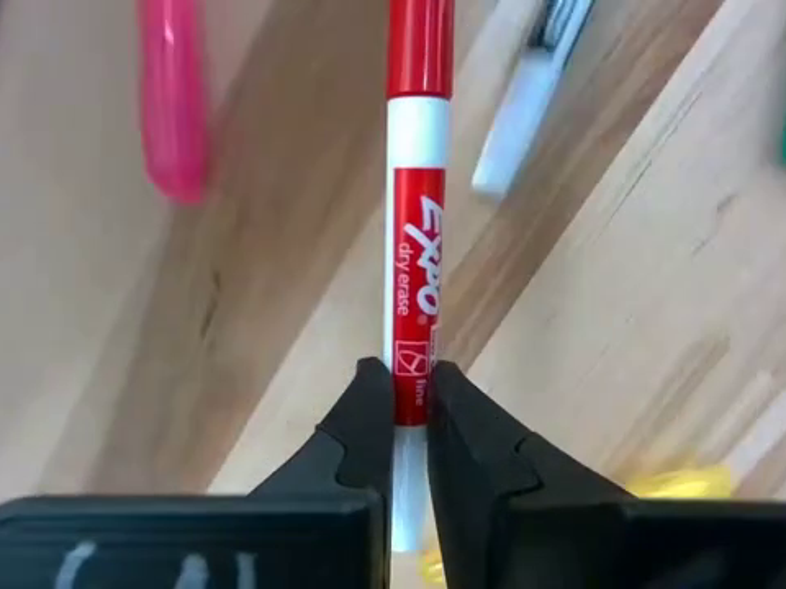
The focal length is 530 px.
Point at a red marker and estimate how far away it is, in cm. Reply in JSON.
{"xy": [423, 58], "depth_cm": 8.8}
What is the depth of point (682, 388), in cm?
14.5
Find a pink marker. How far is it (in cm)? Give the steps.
Location: (172, 80)
Endpoints: (142, 102), (206, 100)
Span in pixels = √((206 − 142)² + (102 − 100)²) = 64 px
Physical span ≈ 1.4 cm
Distance = focal length × physical span ÷ span in pixels = 530 × 1.4 ÷ 64 = 11.6 cm
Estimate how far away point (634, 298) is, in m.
0.138
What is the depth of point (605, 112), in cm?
12.6
